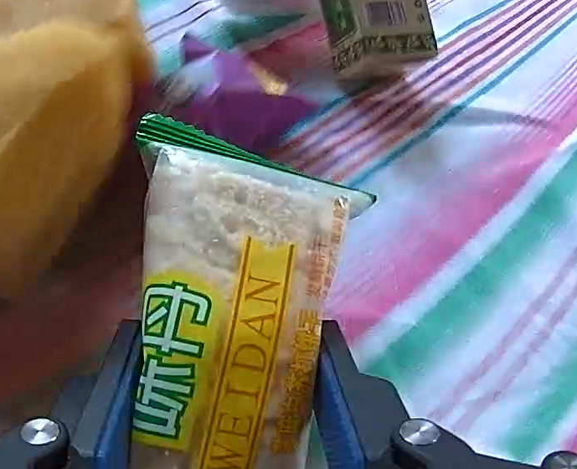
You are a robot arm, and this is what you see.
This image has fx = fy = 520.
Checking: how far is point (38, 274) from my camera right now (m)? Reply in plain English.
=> The z-distance from the camera to point (38, 274) is 0.137 metres.
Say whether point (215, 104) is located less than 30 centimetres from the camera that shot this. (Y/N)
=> Y.
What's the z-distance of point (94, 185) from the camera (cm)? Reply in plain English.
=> Point (94, 185) is at a depth of 13.5 centimetres.
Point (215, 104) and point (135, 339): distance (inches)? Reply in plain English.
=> The distance of point (215, 104) from point (135, 339) is about 2.8 inches.
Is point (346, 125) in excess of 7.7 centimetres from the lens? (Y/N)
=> Y.
